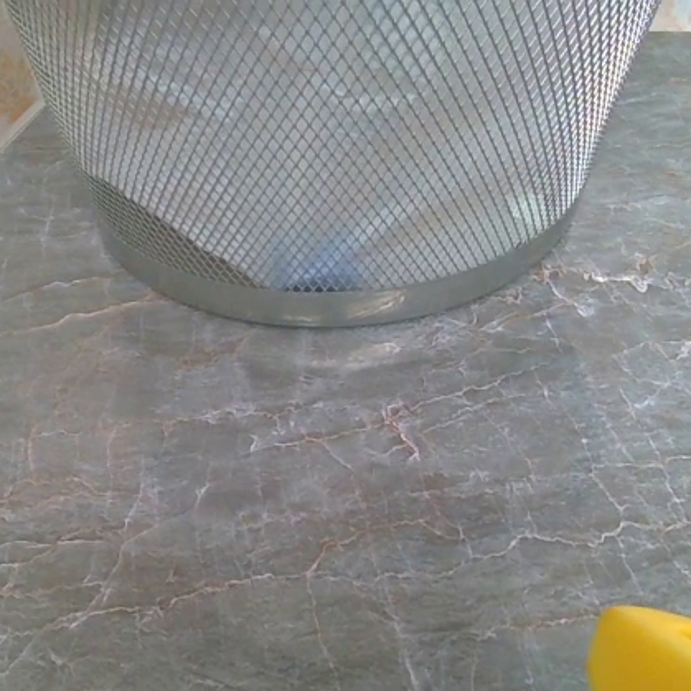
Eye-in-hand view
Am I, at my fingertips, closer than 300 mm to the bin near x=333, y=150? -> yes
